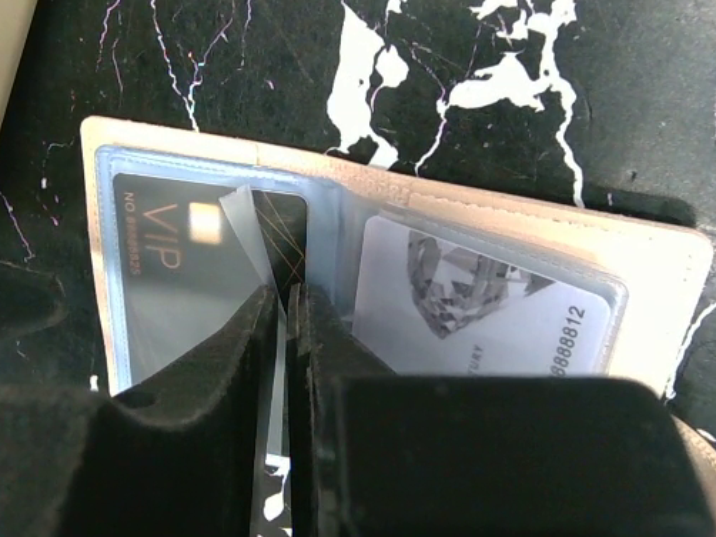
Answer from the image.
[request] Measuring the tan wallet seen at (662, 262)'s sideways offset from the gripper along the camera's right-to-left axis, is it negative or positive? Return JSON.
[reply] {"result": "negative"}
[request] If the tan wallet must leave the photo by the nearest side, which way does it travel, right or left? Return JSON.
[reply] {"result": "right"}
